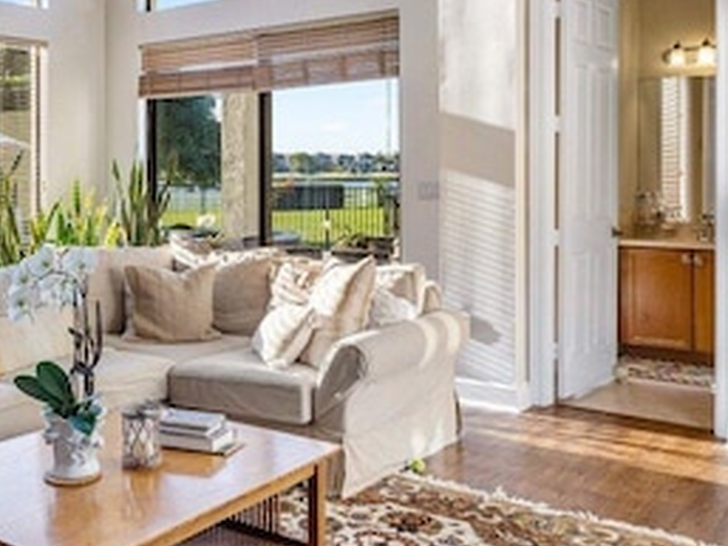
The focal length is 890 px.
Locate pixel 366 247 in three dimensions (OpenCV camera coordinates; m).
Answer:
(-0.01, -0.19, 6.17)

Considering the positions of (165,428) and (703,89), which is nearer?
(165,428)

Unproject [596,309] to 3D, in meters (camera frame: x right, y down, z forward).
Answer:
(1.38, 0.20, 5.82)

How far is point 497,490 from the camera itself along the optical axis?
3.95m

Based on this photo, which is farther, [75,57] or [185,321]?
[75,57]

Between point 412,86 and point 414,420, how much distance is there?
2.36 m

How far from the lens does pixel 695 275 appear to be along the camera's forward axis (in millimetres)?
6689

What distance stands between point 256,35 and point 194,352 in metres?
2.88

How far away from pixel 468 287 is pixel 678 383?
1787 millimetres

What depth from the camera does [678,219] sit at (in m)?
7.27

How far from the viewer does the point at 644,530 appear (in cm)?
358

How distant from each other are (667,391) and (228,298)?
113 inches

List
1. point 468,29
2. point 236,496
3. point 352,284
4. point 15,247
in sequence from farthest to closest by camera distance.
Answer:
point 15,247
point 468,29
point 352,284
point 236,496

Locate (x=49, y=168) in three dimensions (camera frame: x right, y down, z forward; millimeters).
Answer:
(-2493, -826, 6729)

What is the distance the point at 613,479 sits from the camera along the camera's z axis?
4177 mm

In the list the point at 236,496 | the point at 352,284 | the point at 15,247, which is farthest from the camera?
the point at 15,247

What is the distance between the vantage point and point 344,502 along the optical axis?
369 cm

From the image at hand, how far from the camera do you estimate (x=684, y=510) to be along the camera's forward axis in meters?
3.84

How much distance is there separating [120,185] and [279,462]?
472 centimetres

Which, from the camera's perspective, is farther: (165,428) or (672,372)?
(672,372)

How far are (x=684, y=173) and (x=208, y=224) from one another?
3644 mm

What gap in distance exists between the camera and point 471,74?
5171mm

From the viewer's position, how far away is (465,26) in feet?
16.9
